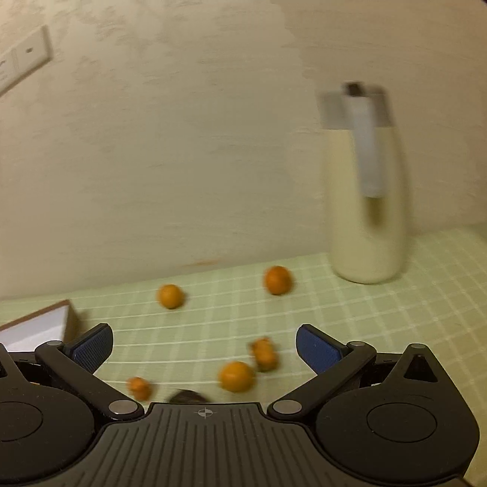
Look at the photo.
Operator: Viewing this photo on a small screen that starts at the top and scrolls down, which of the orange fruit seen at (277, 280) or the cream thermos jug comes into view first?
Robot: the cream thermos jug
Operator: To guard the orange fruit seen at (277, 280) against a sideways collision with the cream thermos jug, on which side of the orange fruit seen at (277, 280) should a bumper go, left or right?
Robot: right
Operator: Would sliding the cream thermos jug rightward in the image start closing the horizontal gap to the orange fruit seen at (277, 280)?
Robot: no
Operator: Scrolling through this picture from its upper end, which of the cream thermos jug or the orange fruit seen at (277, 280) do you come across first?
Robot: the cream thermos jug
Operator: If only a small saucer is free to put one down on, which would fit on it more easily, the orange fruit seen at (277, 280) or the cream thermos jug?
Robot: the orange fruit
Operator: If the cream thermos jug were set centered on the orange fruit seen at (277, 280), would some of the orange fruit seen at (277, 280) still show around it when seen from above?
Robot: no
